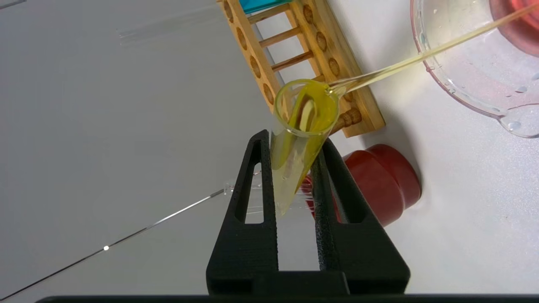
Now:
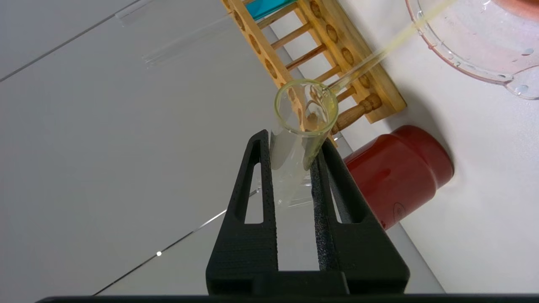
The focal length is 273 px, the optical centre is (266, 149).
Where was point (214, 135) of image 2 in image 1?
[184, 128]
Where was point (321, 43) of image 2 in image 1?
[309, 49]
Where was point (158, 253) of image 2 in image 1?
[105, 247]
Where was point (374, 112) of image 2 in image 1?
[352, 127]
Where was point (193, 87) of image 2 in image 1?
[167, 74]
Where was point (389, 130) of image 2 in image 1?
[363, 147]
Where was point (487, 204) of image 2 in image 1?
[448, 230]
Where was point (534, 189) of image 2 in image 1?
[494, 221]
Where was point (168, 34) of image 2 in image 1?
[146, 13]
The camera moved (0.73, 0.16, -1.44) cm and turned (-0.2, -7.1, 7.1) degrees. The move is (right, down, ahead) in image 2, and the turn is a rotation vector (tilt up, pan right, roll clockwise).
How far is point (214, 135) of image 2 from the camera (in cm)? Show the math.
Match in image 1: (184, 128)
Lens distortion: small
Corrected for the turn = (184, 128) rotated by (0.2, 7.1, -7.1) degrees = (218, 136)
Shift in x = 218 − 214 = 4 px, too small to triangulate
Depth by eye ≈ 47.4 cm
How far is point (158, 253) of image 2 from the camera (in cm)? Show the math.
Match in image 1: (105, 247)
Lens distortion: small
Corrected for the turn = (105, 247) rotated by (0.2, 7.1, -7.1) degrees = (160, 256)
Shift in y = 256 − 253 = 3 px, too small to triangulate
Depth by eye ≈ 46.1 cm
